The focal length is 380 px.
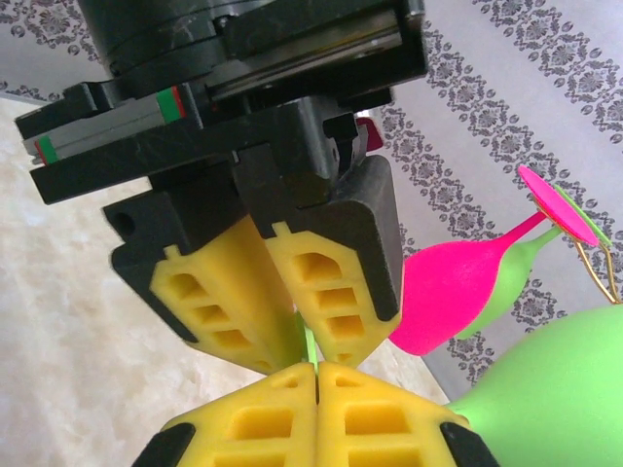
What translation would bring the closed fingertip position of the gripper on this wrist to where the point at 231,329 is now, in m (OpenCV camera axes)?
(-0.024, -0.009, 0.017)

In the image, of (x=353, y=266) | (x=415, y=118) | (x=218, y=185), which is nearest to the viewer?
(x=353, y=266)

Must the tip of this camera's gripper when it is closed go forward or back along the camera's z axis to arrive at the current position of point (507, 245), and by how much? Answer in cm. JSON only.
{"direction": "forward", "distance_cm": 20.6}

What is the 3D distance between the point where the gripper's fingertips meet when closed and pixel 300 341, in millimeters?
41

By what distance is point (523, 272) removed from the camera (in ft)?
1.227

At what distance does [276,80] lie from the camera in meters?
0.076

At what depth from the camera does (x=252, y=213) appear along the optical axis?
0.081 m

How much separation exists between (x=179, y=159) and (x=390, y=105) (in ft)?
2.415

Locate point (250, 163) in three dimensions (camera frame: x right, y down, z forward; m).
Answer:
(-0.012, -0.014, 0.075)

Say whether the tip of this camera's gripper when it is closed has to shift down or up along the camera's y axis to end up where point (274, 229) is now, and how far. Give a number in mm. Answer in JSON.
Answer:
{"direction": "up", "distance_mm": 37}

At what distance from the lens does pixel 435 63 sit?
69.8 centimetres

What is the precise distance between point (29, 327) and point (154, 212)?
11.62 inches

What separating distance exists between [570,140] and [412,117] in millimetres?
264

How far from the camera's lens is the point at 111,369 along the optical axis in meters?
0.325

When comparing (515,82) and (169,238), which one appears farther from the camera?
(515,82)

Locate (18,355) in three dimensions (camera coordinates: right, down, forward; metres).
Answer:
(-0.221, 0.089, 0.286)

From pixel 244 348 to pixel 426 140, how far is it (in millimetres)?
678

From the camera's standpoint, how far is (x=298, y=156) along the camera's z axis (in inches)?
2.84

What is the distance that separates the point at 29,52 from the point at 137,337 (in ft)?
1.268

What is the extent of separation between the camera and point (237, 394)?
0.241 ft

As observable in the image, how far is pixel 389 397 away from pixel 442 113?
0.710 metres

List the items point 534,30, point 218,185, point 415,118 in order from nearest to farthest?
point 218,185 < point 534,30 < point 415,118

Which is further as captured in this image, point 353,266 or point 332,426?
point 353,266

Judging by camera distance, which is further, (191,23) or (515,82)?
(515,82)

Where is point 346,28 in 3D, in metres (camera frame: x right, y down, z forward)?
(0.006, -0.037, 0.066)

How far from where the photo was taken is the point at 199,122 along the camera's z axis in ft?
0.244

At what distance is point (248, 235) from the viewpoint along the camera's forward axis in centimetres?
11.9
